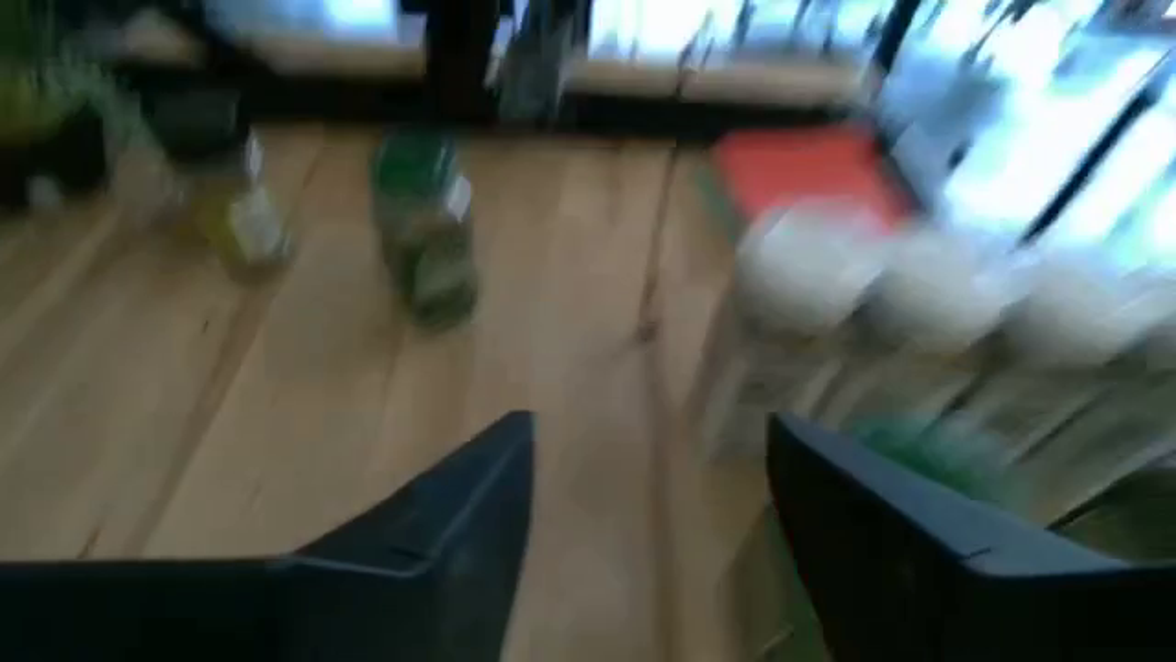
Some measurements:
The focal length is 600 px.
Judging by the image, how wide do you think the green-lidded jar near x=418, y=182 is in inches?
1.8 inches or so.
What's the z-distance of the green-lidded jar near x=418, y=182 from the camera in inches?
Approximately 11.3 inches.
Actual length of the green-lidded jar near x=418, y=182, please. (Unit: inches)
4.3 inches or so.
